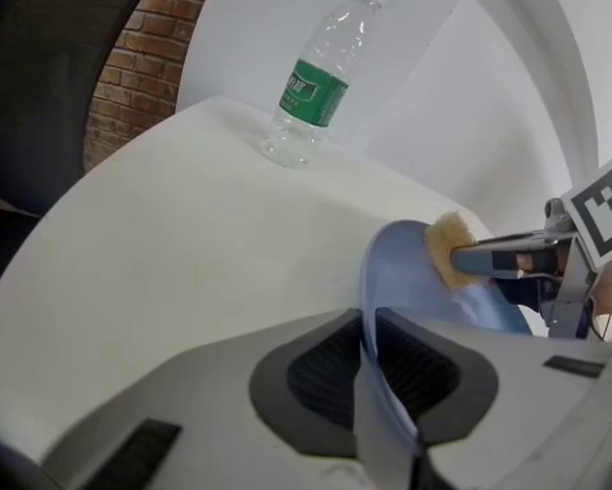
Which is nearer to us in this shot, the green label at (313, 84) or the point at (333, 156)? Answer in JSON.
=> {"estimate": "green label at (313, 84)"}
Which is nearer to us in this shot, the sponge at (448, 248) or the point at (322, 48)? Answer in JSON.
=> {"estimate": "point at (322, 48)"}
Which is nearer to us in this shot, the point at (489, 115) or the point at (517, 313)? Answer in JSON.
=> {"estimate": "point at (517, 313)"}
